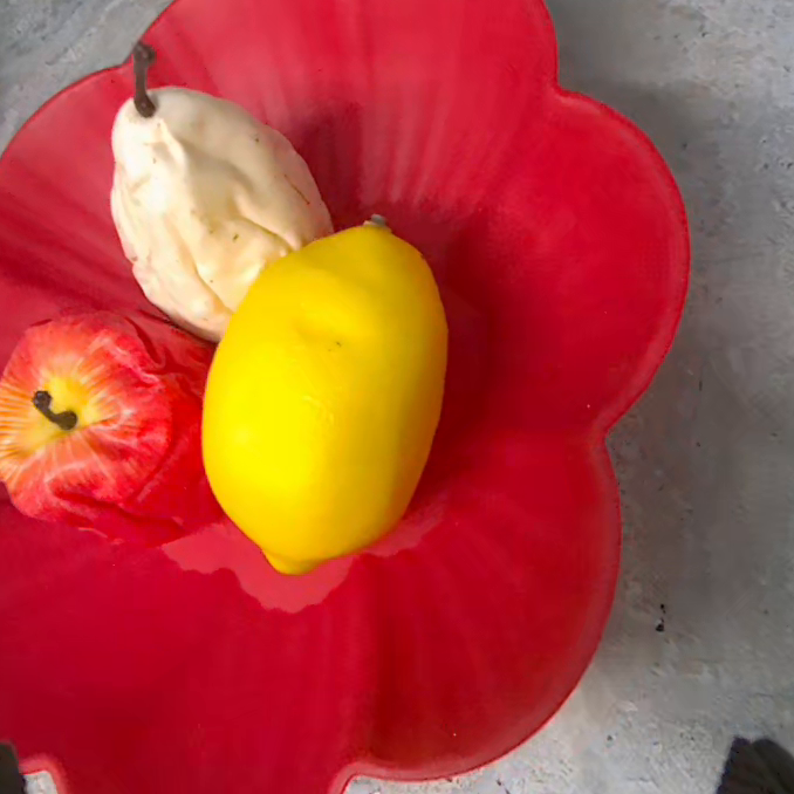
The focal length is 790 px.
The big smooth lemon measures 6.0 cm across.
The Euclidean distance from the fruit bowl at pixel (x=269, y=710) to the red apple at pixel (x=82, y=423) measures 8.9 cm.
